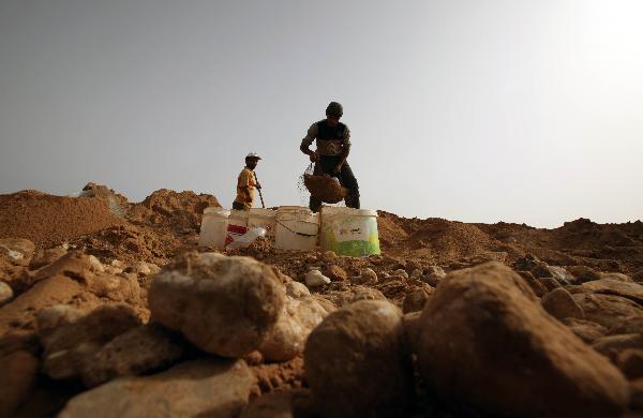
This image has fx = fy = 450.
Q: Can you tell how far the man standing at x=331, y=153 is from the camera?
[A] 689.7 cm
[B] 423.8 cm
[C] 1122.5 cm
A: B
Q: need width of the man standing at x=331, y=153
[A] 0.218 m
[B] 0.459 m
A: B
